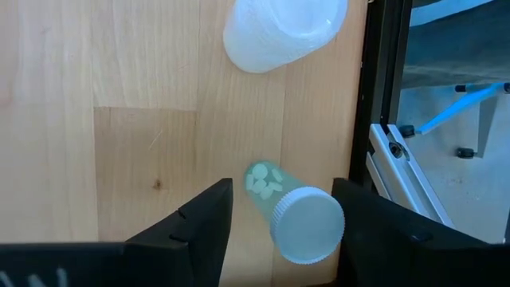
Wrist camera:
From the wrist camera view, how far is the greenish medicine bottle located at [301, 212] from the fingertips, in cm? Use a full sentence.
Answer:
Measured from the fingertips, the greenish medicine bottle located at [301, 212] is 2.3 cm away.
